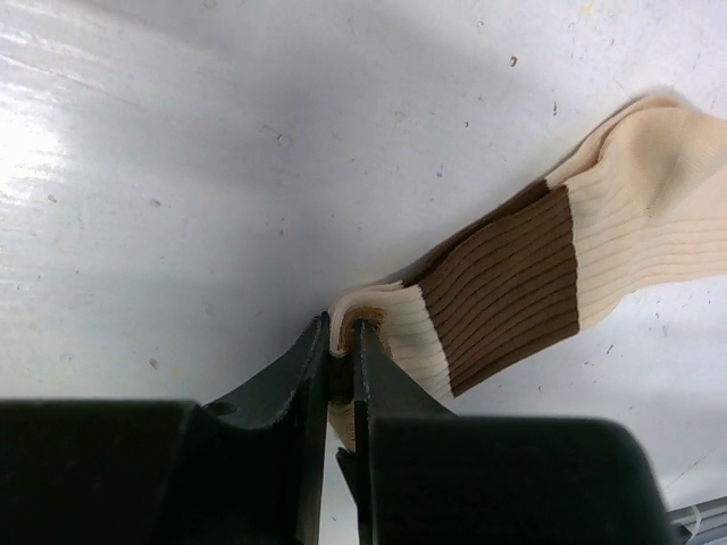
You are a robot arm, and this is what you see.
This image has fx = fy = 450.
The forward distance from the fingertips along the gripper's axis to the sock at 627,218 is 5.1 centimeters.
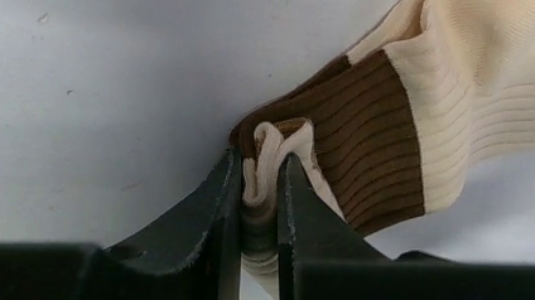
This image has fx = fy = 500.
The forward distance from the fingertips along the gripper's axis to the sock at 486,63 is 4.6 centimeters.
